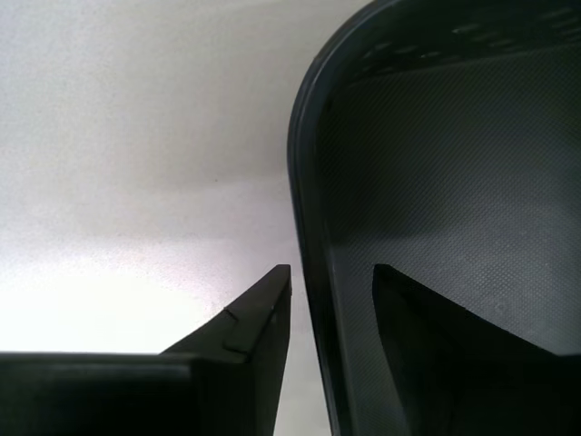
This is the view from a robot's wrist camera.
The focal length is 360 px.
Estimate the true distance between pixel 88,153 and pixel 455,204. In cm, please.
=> 13.2 cm
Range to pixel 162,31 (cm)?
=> 11.4 cm
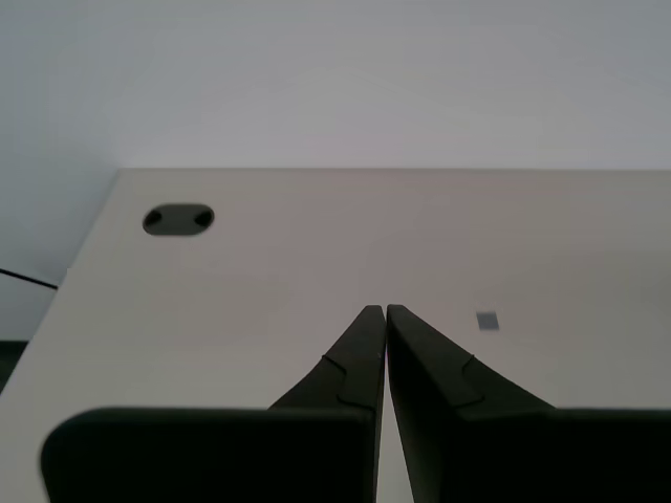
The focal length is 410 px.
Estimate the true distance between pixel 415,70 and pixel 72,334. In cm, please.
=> 49.7 cm
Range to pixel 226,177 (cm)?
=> 61.2 cm
